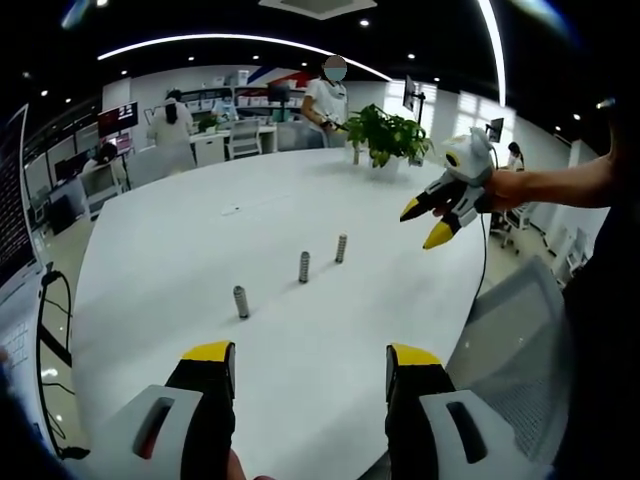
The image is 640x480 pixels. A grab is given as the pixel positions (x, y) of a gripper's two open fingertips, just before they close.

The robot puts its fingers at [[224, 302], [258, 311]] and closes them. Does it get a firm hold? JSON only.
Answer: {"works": true}

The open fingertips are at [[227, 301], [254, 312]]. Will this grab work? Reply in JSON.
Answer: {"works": true}

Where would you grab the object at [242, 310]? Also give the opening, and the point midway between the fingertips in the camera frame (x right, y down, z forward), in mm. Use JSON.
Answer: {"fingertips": [[231, 305], [252, 305]], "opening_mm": 29, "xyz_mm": [-98, 75, 264]}

